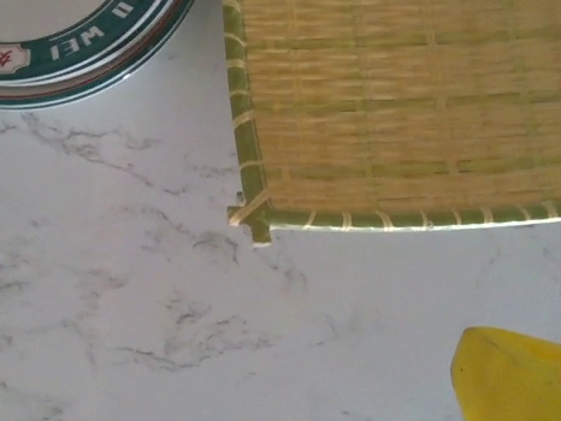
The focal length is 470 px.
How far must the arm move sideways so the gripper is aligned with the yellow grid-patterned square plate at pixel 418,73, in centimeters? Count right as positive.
10.6

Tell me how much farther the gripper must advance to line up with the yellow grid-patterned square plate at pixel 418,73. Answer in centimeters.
18.4

